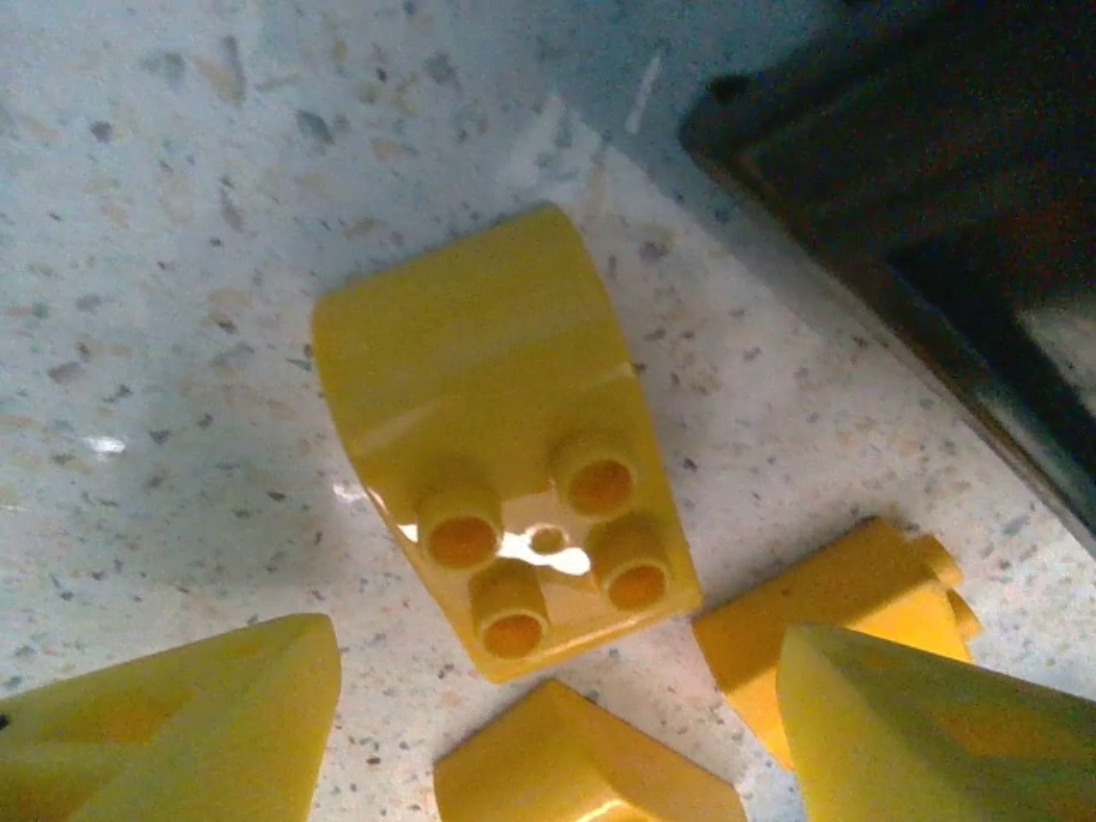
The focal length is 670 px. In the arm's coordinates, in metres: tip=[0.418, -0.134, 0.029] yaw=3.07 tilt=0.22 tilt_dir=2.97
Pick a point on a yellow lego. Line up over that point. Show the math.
Yellow lego: pixel (482, 389)
Spot straight below the gripper: (556, 655)
Offset right in the image ≈ -0.009 m
Offset up in the image ≈ 0.042 m
Image right, in the arm's axes = (cos(yaw), sin(yaw)) = (cos(3.07), sin(3.07)) = (-0.997, 0.072)
Image up, in the arm's axes = (-sin(yaw), cos(yaw)) = (-0.072, -0.997)
Move = offset right * image right + offset up * image up = -0.009 * (-0.997, 0.072) + 0.042 * (-0.072, -0.997) = (0.006, -0.043) m
Target = tip + move = (0.418, -0.134) + (0.006, -0.043) = (0.424, -0.177) m
Distance to move = sqrt(0.006^2 + (-0.043)^2) = 0.043 m
Lined up already (within 0.02 m)? 0.043 >= 0.02, so no
